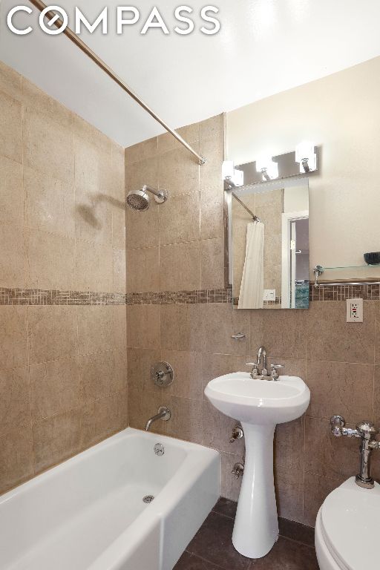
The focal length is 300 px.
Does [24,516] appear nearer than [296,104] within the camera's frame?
Yes

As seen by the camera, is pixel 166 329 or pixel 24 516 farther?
pixel 166 329

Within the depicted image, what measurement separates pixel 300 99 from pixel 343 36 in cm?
32

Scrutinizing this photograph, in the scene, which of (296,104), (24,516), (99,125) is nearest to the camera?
(24,516)

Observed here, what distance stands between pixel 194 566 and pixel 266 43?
2436mm

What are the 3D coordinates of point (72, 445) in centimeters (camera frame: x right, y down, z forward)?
(-69, 94, 173)

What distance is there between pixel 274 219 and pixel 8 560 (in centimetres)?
208

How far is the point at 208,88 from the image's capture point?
1.64 metres

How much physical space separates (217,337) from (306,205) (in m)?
0.91

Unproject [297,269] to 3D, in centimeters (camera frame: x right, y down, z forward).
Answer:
(58, -9, 159)

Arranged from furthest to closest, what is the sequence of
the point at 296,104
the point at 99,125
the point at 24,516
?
the point at 99,125
the point at 296,104
the point at 24,516

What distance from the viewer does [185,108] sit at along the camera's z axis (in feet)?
5.91

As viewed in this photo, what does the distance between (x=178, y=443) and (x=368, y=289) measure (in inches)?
56.0

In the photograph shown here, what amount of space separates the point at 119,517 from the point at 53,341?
106 centimetres

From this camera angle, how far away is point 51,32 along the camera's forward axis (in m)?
1.30

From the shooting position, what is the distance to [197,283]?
1889mm

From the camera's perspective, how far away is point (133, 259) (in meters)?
2.16

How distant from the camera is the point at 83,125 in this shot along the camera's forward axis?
6.16ft

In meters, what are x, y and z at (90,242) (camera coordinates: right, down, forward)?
(-0.64, -0.28, 1.91)

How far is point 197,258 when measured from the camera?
189cm

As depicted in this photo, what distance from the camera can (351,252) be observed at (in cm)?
149

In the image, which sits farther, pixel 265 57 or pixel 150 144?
pixel 150 144

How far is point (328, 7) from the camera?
1202 millimetres
